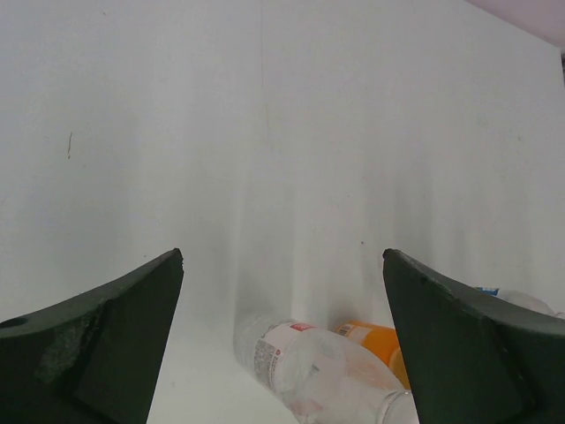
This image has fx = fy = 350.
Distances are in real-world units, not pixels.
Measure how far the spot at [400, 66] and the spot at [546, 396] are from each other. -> roughly 543 mm
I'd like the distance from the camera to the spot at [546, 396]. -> roughly 60 mm
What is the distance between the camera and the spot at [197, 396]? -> roughly 337 mm
